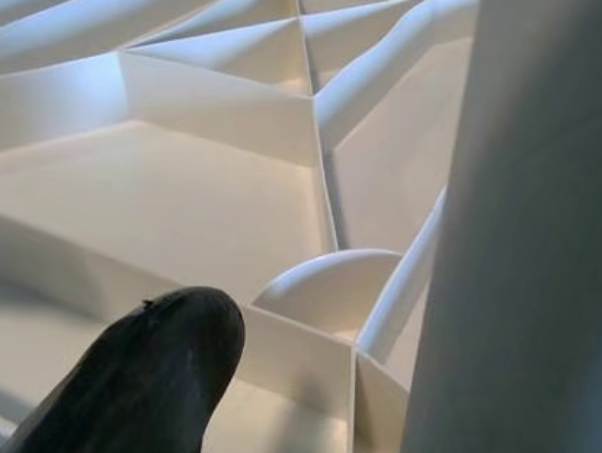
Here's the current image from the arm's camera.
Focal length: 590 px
1. The spot at (x=124, y=125) and the spot at (x=327, y=423): which is further from the camera?
The spot at (x=124, y=125).
2. Along the viewing direction, how far away is the spot at (x=76, y=382)?
About 2.8 inches.
3. Camera-to-spot at (x=153, y=385) range?
About 2.9 inches.
